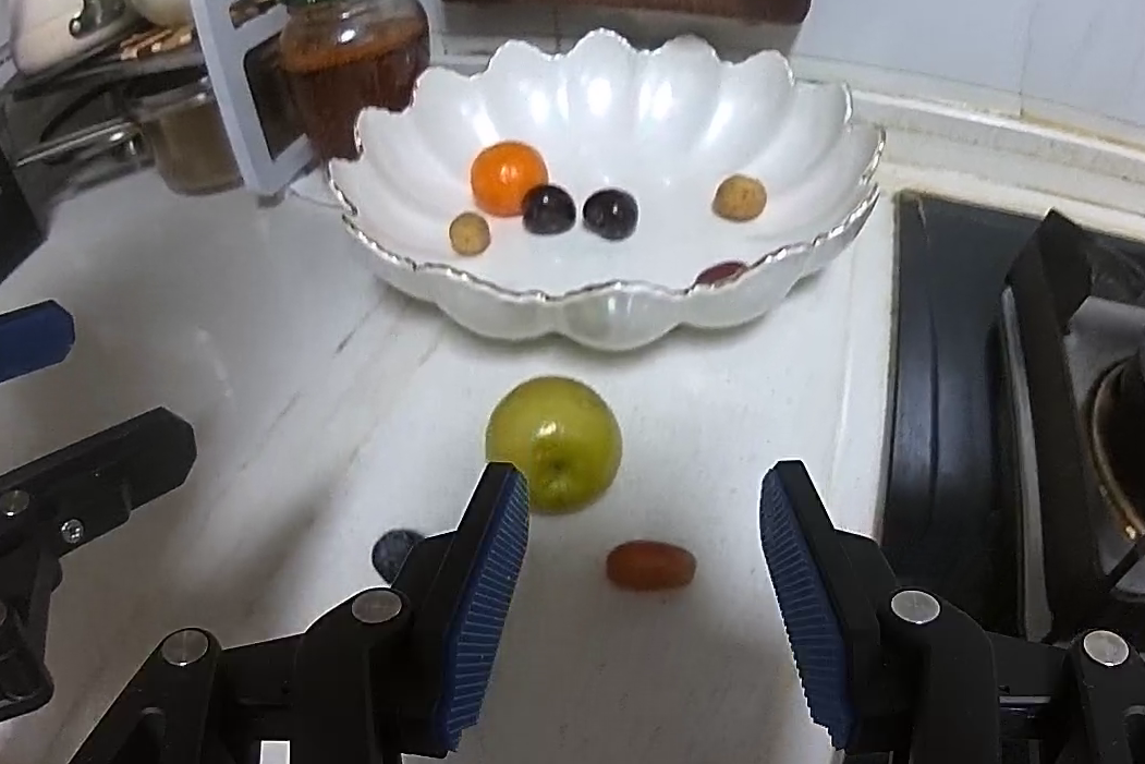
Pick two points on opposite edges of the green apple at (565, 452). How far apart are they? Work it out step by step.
Physical size ≈ 4.7 cm
Opposite edges: (511, 390), (602, 494)
Size in the image = sqrt((602 - 511)^2 + (494 - 390)^2) = 138 px
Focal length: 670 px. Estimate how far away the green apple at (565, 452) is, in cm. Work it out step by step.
Depth = focal length * physical size / size in the image = 670 * 4.7 / 138 = 22.8 cm
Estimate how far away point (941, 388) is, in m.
0.274
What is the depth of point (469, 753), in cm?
16.6
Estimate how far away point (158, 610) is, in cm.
19.1
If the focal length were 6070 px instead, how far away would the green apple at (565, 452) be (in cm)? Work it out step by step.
Depth = focal length * physical size / size in the image = 6070 * 4.7 / 138 = 206.7 cm
